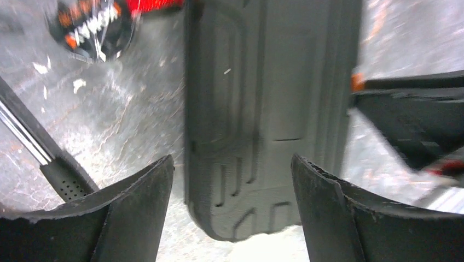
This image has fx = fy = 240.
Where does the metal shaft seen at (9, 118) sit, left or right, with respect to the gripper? left
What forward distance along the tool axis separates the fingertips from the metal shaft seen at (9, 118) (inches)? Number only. 1.3
